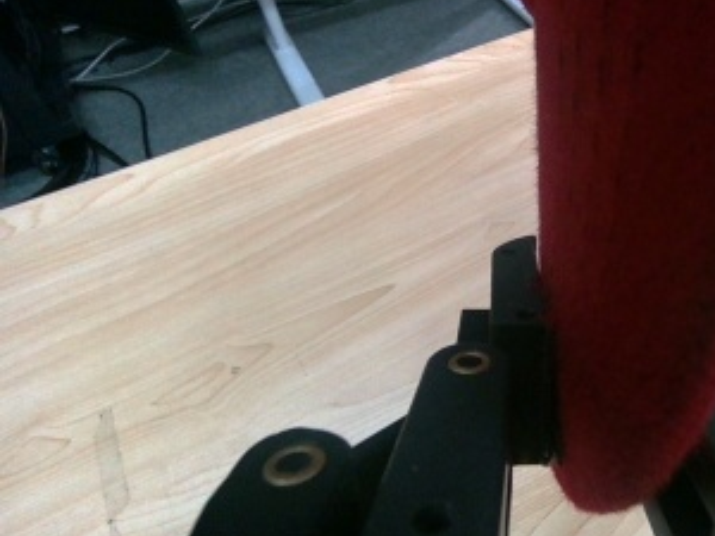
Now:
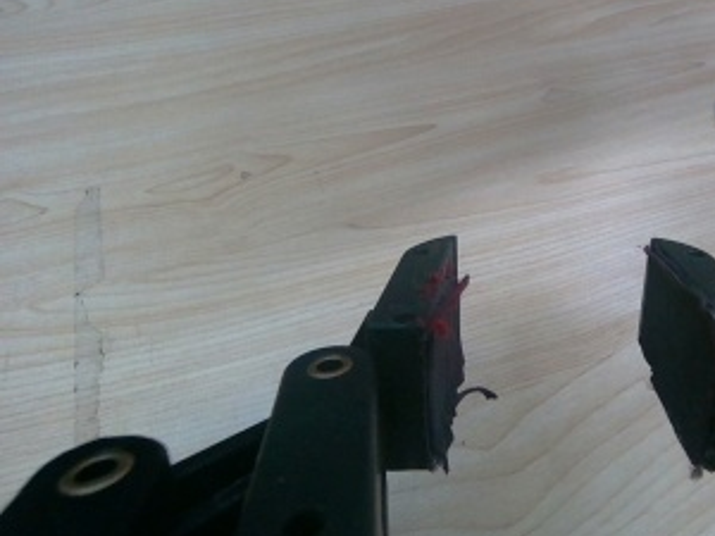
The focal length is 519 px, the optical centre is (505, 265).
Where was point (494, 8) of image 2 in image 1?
[431, 144]
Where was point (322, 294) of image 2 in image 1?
hidden
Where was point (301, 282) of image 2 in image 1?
hidden
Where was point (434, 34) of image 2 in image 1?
[381, 185]
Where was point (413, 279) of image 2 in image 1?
on the gripper
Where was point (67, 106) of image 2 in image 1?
[69, 328]
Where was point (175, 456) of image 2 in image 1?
out of view
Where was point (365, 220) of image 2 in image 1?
[346, 396]
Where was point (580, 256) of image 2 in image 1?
hidden
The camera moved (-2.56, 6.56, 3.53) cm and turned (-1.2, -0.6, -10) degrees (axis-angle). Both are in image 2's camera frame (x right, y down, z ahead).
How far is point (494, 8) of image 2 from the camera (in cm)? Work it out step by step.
In image 1: (431, 144)
Lens distortion: small
Corrected for the turn = (431, 144) rotated by (1.2, 0.6, 10) degrees = (459, 122)
Disparity in y = 122 - 8 = 114 px
Pixels from centre = 122 - 265 = -143 px
Depth = (focal length * move down - pixels from centre * move ahead) / disparity = (519 * 6.56 - (-143) * 3.53) / 114 = (3404.64 - (-504.79)) / 114 = 3909.43 / 114 = 34.3 cm
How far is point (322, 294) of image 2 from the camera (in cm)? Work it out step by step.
In image 1: hidden, so can't triangulate
Estimated depth: about 20.3 cm
